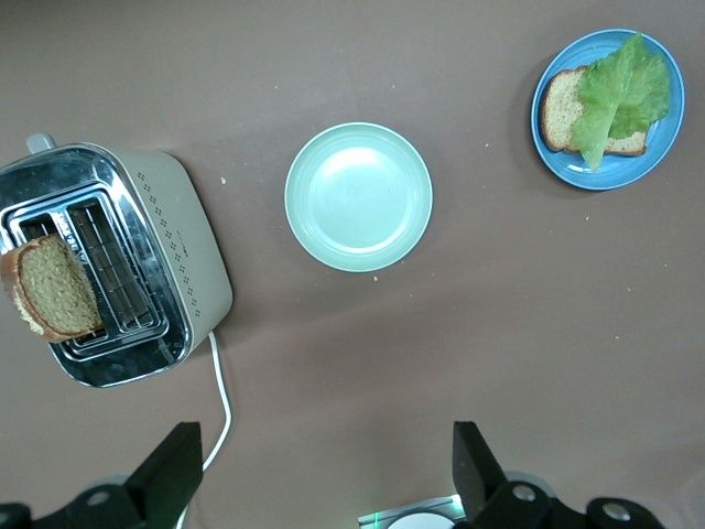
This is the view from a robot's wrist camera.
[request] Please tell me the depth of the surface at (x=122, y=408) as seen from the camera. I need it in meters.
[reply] 0.666
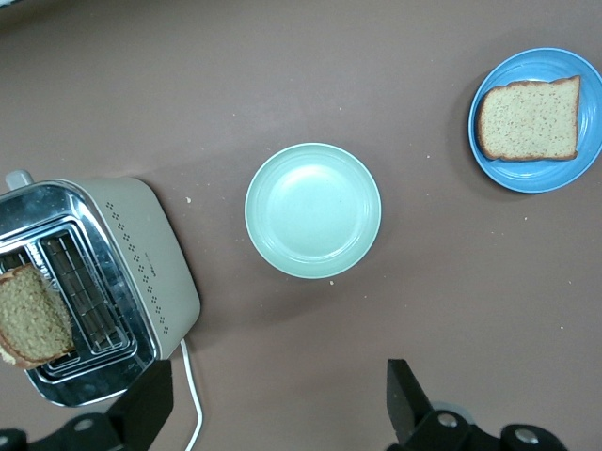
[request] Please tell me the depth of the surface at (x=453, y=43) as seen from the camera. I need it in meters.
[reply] 0.516
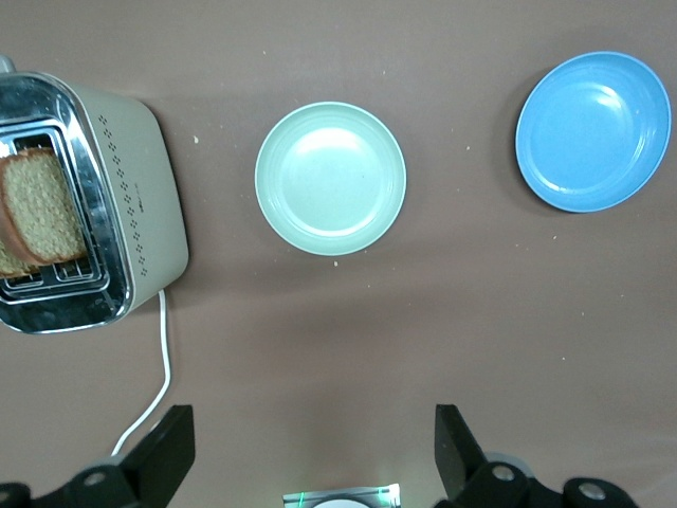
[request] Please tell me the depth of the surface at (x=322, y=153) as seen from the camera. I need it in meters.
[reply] 0.545
